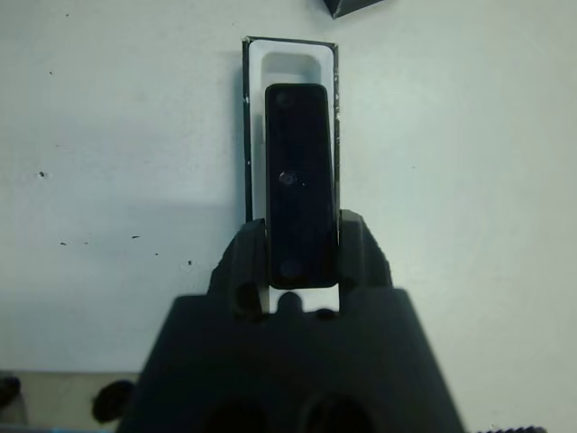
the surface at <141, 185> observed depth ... 14.9cm
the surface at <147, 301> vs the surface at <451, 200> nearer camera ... the surface at <147, 301>
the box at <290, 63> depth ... 13.9cm
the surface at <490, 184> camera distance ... 17.8cm
